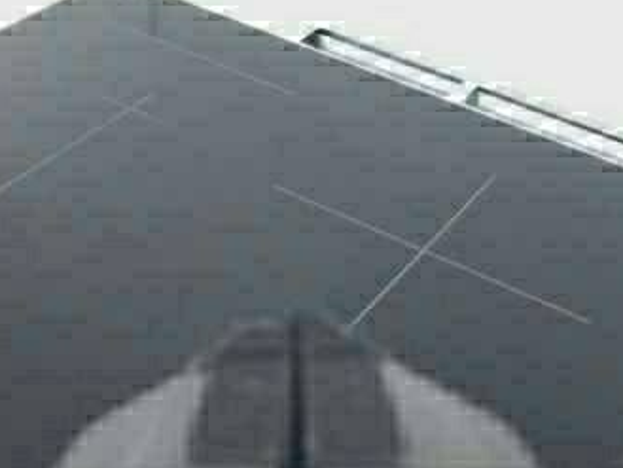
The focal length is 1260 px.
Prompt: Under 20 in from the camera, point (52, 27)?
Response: no

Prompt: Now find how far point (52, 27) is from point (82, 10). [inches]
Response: 1.4 in

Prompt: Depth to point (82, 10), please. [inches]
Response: 38.1 in

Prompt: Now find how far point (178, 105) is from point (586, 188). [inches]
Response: 11.2 in

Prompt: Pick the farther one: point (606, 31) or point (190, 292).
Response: point (606, 31)

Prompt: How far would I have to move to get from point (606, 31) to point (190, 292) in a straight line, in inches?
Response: 14.2 in

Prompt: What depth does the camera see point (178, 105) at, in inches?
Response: 34.5 in

